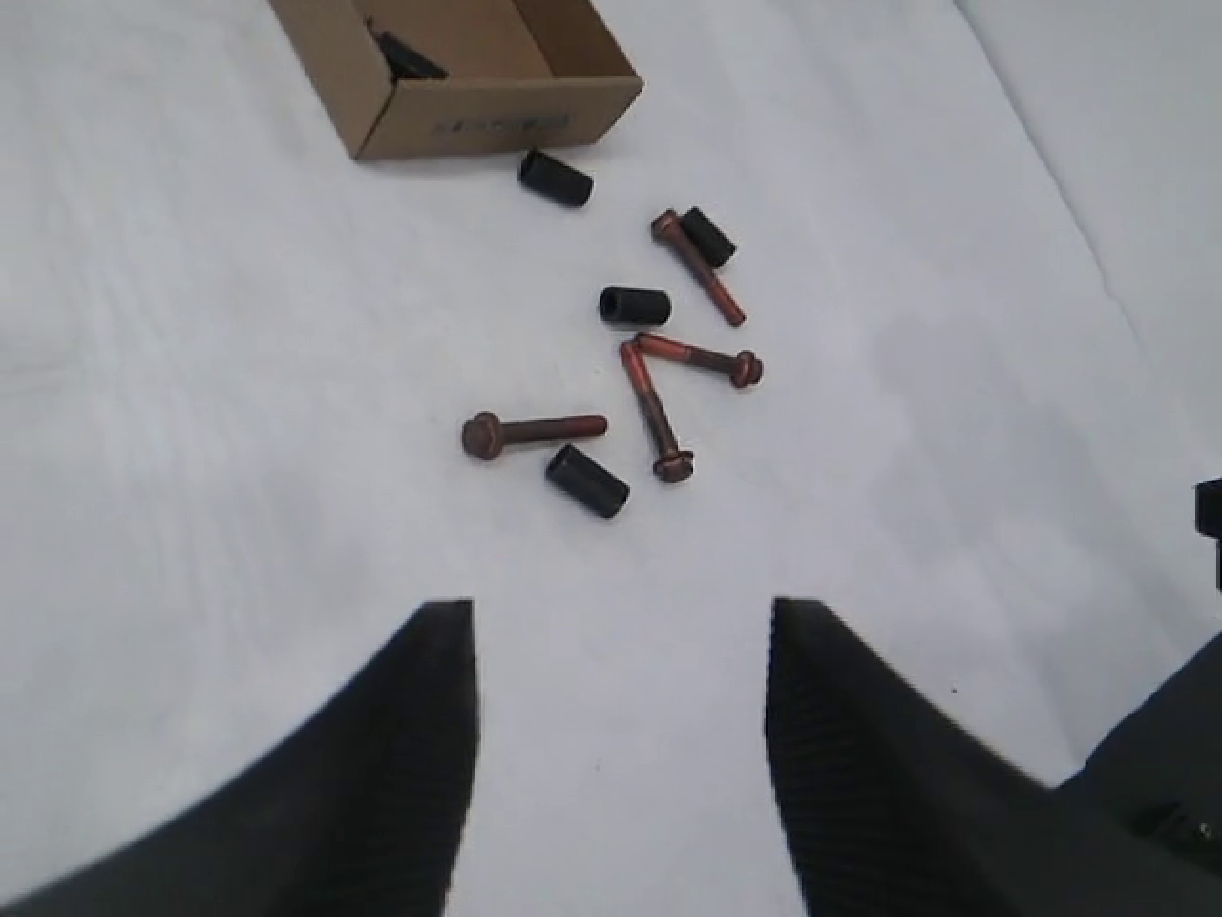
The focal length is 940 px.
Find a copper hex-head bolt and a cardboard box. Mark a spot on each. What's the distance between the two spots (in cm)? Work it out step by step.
Copper hex-head bolt: pixel (669, 230), depth ≈ 49.9 cm
Cardboard box: pixel (548, 100), depth ≈ 44.2 cm
Difference in the image plane ≈ 7.7 cm
Depth difference = 49.9 − 44.2 = 5.7 cm
Straight-line distance = √(difference in the image plane² + depth difference²) = √(7.7² + 5.7²) = 9.6 cm
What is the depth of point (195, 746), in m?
0.286
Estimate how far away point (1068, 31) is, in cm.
80.1
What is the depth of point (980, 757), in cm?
8.1
